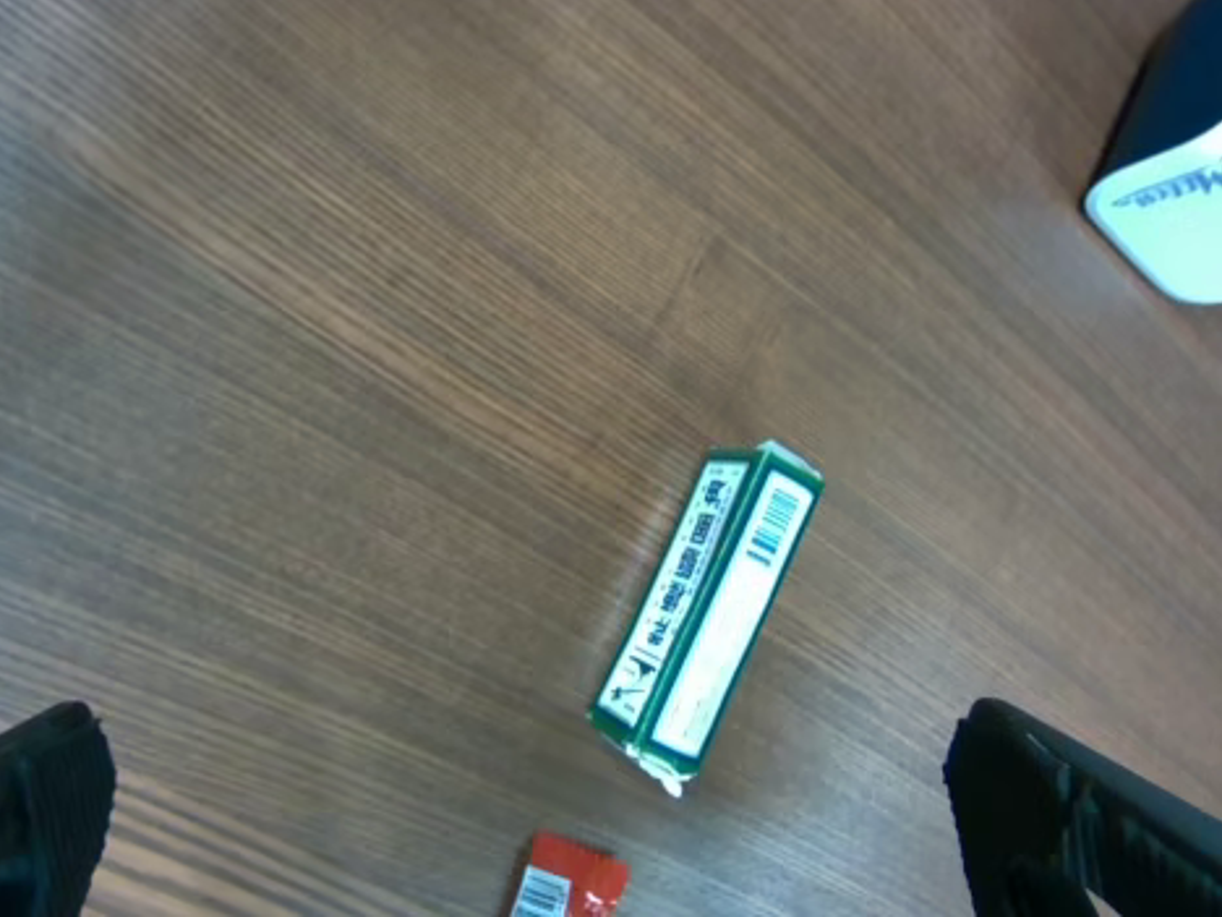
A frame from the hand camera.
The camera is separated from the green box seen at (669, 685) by 24 cm.
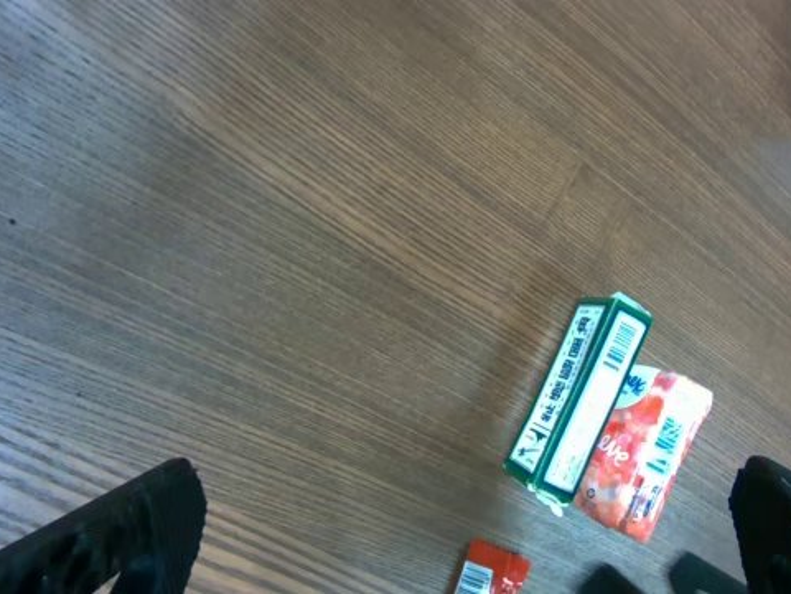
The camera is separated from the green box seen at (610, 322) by 24 cm.
